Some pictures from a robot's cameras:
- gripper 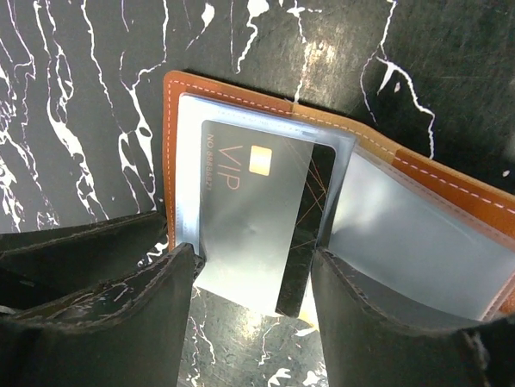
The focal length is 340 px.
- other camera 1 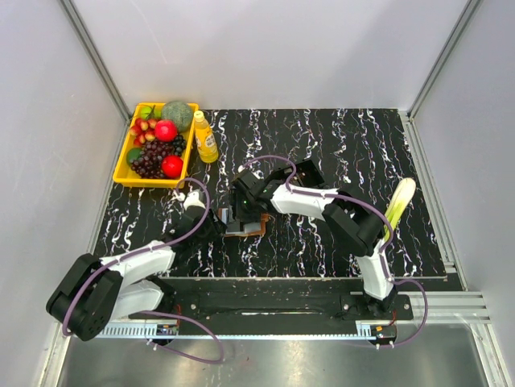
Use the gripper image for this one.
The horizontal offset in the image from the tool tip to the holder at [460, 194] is 65mm to the right.
